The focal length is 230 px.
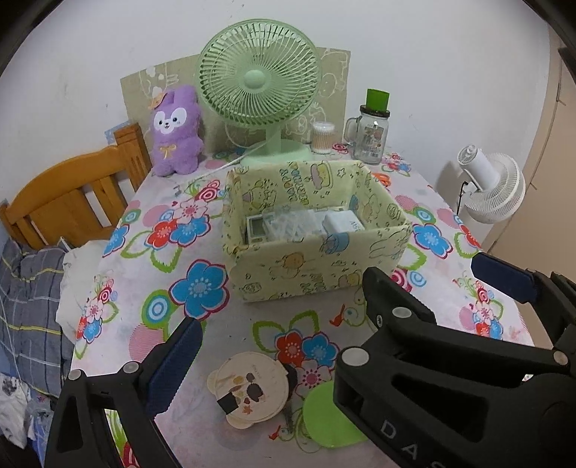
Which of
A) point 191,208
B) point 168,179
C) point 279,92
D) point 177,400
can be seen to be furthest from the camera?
point 168,179

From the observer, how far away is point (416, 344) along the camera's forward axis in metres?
0.054

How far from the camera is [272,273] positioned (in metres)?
0.223

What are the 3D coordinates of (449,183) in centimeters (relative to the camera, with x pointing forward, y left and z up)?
(78.2, -67.6, 22.9)

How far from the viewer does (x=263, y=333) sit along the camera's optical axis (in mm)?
236

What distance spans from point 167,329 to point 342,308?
215 millimetres

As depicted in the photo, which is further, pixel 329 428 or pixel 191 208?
pixel 191 208

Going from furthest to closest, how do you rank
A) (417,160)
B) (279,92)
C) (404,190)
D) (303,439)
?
(417,160)
(404,190)
(279,92)
(303,439)

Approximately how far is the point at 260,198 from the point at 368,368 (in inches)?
12.01

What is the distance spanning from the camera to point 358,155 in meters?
0.523

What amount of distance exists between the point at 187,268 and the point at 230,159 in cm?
34.1

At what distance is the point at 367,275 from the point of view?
0.109m

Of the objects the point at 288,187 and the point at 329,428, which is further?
the point at 288,187

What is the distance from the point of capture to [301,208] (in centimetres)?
35.5

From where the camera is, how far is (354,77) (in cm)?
49.6

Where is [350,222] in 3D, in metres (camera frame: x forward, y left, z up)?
(0.316, -0.088, 0.017)

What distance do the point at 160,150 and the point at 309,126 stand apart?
39.2 cm

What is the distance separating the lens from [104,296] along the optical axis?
0.260m

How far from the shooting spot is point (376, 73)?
48.6 centimetres

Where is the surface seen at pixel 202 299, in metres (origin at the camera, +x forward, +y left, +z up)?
(0.266, 0.107, -0.081)

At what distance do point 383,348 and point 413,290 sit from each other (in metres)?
0.259

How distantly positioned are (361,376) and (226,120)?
1.467ft

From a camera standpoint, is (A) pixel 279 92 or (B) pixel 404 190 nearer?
(A) pixel 279 92
